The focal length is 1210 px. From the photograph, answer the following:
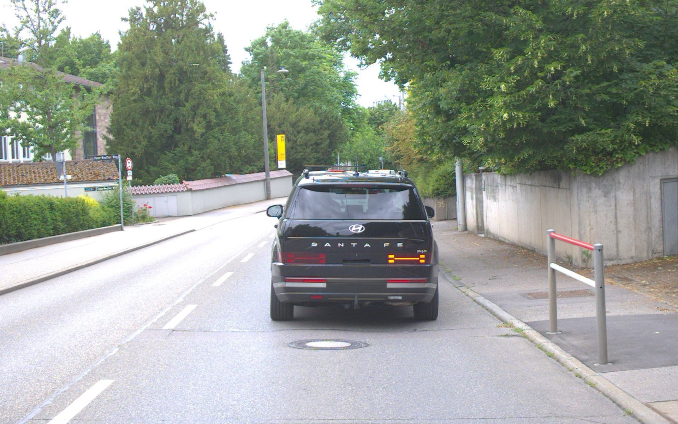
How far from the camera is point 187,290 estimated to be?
18.4m

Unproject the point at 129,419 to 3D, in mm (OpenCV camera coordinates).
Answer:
(-1400, 1421, 8175)

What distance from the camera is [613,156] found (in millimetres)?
18811

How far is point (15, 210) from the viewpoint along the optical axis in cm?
3229

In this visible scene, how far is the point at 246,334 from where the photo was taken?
42.8 feet

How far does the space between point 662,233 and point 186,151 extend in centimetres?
5513

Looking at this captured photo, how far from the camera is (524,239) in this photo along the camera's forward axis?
2575 cm

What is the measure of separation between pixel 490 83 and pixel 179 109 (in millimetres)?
55152

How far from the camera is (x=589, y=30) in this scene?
62.2 ft

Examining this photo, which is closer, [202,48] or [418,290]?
[418,290]

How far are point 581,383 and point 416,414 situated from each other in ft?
5.87

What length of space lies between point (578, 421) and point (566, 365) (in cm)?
244

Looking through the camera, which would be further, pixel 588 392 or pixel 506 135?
pixel 506 135

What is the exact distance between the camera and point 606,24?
60.2 feet

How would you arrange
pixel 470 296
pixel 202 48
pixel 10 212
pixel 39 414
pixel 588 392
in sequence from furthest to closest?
pixel 202 48 > pixel 10 212 > pixel 470 296 > pixel 588 392 > pixel 39 414

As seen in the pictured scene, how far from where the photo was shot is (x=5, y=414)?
8.43m

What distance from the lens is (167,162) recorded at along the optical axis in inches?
3016

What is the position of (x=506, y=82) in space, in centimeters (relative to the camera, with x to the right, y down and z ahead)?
(262, -192, 1872)

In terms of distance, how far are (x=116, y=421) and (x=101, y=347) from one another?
4.01 metres

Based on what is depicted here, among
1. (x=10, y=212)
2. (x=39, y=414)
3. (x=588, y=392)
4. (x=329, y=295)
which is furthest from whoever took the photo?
(x=10, y=212)

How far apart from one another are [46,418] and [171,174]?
65425mm

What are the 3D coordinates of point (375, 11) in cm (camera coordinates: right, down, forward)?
(73, -369, 2291)

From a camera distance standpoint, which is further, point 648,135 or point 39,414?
point 648,135
